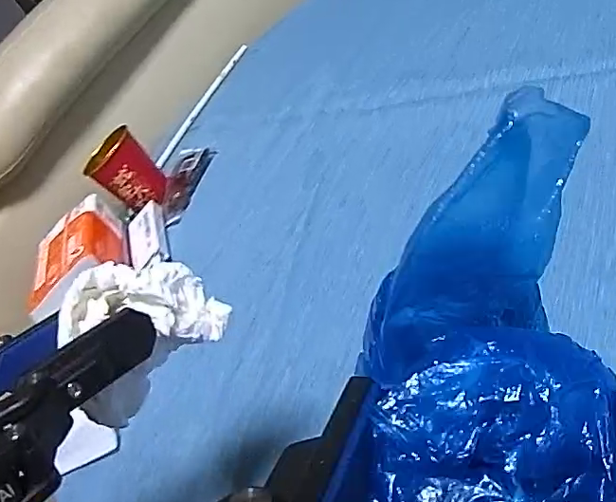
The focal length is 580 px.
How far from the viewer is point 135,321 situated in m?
0.188

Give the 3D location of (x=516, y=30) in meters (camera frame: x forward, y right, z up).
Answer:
(0.405, 0.152, 0.171)

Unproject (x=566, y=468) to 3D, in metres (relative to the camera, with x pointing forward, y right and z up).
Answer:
(0.099, 0.047, -0.043)

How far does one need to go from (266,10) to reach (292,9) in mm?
61

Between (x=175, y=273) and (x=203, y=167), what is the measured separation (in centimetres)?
40.5

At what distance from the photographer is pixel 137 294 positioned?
194mm

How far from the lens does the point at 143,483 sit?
36.2cm

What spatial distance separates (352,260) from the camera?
35.5 centimetres

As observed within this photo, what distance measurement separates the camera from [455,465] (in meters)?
0.104

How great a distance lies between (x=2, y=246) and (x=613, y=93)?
674 millimetres

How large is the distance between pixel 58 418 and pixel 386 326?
10.5 cm

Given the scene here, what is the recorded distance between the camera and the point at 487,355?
0.367ft

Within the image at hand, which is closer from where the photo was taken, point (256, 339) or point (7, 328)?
point (256, 339)

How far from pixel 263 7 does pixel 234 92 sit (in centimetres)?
21.4

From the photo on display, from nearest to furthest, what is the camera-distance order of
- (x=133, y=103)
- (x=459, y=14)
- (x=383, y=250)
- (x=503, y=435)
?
(x=503, y=435)
(x=383, y=250)
(x=459, y=14)
(x=133, y=103)

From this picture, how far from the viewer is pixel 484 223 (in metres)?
0.126

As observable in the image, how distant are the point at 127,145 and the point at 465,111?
363 mm

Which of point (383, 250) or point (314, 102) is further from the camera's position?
point (314, 102)

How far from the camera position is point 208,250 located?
1.591ft

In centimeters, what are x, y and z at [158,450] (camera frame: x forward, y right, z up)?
(37.1, -10.7, -13.0)

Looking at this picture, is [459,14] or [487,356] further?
[459,14]

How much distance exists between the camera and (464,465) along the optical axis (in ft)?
0.341

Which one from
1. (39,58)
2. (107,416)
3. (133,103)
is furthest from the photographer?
(133,103)
